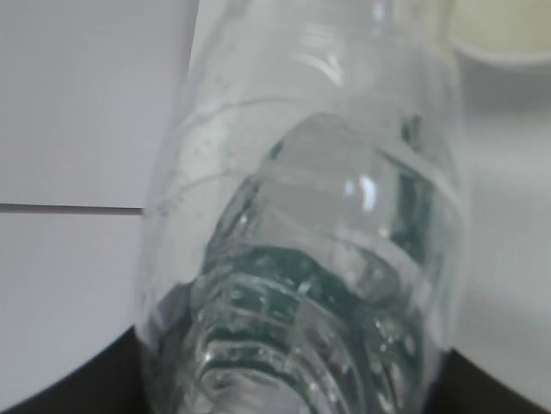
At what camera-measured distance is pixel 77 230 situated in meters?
0.393

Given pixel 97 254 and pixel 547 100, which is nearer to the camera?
pixel 547 100

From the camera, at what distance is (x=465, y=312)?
235mm

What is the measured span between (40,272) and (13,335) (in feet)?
0.193

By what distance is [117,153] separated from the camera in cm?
40.7

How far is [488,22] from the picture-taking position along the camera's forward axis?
237 millimetres

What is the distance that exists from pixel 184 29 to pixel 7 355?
0.348 metres

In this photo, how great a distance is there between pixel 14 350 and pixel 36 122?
20.2 cm

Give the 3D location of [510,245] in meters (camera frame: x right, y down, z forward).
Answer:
(0.121, 0.027, 0.221)

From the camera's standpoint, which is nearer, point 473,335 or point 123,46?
point 473,335

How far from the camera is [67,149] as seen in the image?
1.230ft

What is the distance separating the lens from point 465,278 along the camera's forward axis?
0.777ft

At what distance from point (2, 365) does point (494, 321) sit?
395mm

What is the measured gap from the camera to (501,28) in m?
0.232

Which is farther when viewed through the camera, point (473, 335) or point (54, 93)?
point (54, 93)

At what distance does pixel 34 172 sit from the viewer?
0.359 m

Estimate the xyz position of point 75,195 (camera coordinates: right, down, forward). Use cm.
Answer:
(-18.1, 0.2, 38.5)

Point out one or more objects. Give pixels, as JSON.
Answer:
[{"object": "clear ribbed bottle", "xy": [306, 241]}]
